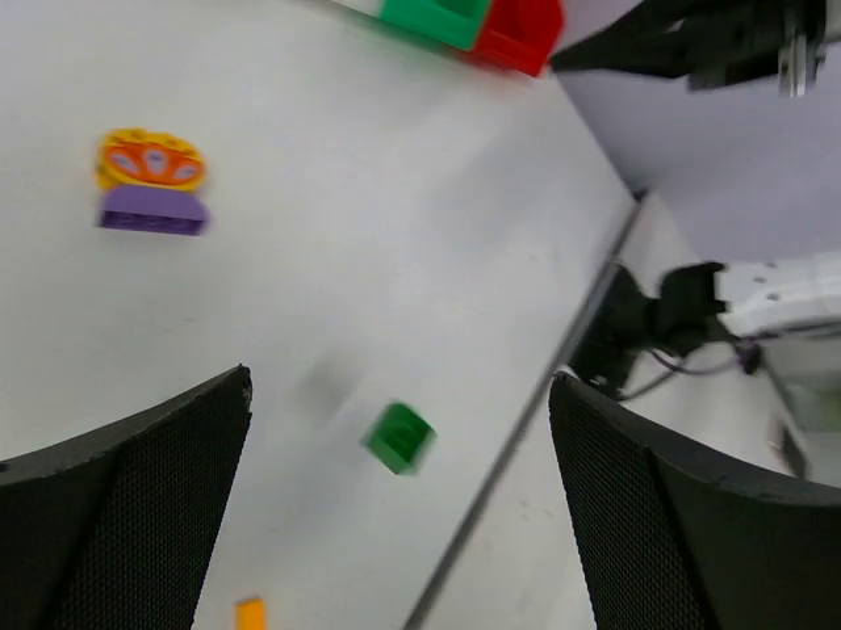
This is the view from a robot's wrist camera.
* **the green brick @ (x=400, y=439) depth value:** 12.3 inches.
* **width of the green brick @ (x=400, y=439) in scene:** 1.4 inches.
